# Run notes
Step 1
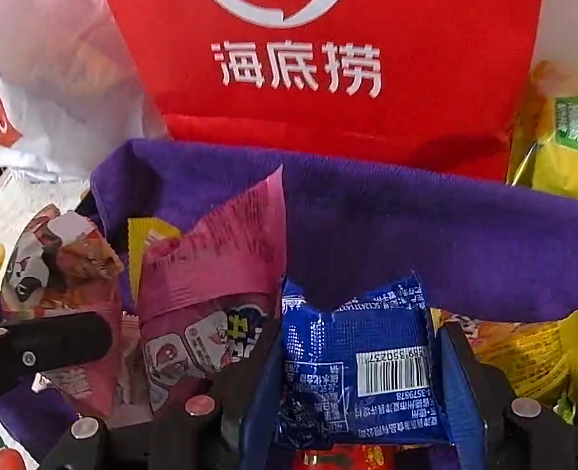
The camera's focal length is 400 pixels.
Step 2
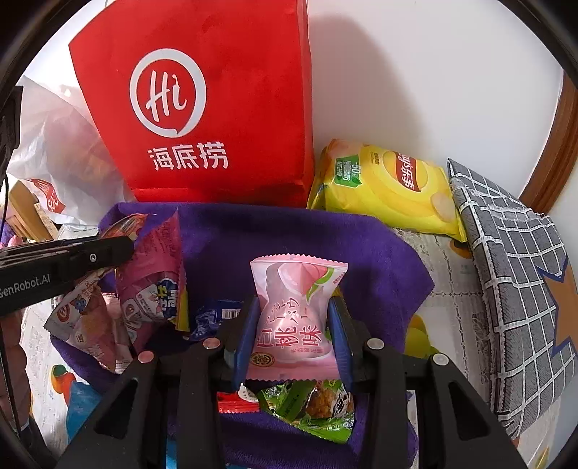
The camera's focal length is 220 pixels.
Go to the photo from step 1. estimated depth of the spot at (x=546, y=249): 0.173 meters.
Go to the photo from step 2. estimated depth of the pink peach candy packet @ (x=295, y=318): 0.103 meters.
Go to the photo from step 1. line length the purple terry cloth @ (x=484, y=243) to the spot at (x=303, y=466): 0.142 meters.
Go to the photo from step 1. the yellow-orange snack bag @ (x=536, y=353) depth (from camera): 0.108 meters.
